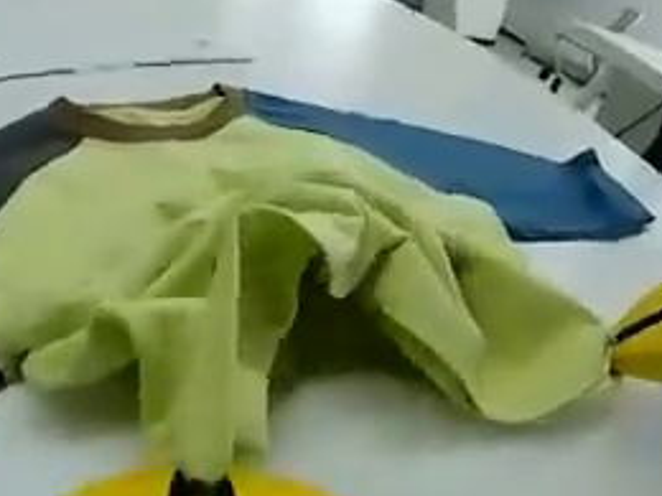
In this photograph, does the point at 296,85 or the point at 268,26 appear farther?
the point at 268,26

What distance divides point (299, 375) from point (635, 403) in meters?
0.20

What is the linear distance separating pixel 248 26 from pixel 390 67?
0.16m

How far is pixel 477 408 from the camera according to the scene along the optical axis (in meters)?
0.22

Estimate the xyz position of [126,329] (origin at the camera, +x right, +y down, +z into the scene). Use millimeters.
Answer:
(-62, 25, 156)

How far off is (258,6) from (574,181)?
0.43 m

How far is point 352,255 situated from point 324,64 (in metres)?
0.37

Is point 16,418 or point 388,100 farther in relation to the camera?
point 388,100

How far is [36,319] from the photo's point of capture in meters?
0.17

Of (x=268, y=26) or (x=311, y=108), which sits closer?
(x=311, y=108)

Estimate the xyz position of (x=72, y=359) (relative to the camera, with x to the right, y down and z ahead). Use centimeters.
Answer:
(-8.6, 3.9, 16.4)

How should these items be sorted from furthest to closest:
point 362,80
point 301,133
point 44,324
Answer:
1. point 362,80
2. point 301,133
3. point 44,324

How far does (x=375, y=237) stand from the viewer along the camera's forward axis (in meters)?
0.21

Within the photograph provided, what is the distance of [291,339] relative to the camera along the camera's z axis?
22.4 centimetres

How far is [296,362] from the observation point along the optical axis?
0.22 meters

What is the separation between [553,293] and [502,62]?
1.942 ft

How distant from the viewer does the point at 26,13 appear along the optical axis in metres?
0.45

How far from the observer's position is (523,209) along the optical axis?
379mm

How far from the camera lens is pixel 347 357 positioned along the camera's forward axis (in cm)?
22.7

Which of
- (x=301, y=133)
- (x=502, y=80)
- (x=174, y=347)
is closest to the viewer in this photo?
(x=174, y=347)

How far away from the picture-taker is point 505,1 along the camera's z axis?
431.4cm

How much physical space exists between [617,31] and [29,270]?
3334 mm

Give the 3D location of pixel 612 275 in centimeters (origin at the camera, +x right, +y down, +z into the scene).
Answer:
(20.8, 2.0, 35.5)
